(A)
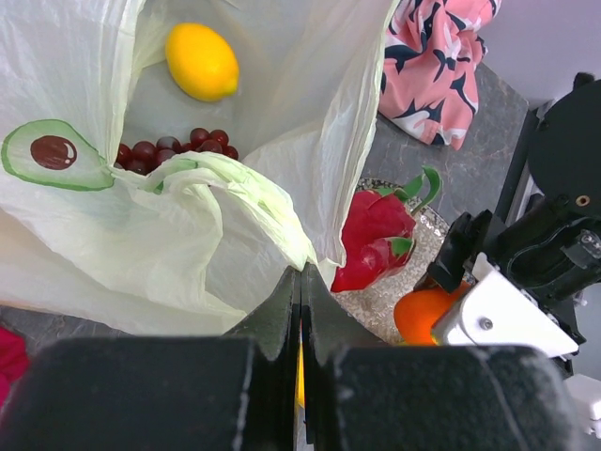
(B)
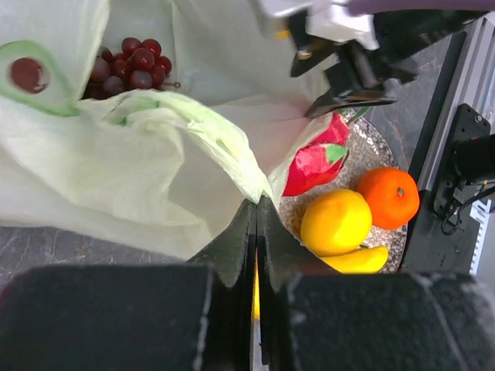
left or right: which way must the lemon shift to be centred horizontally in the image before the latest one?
Right

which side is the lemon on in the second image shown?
Right

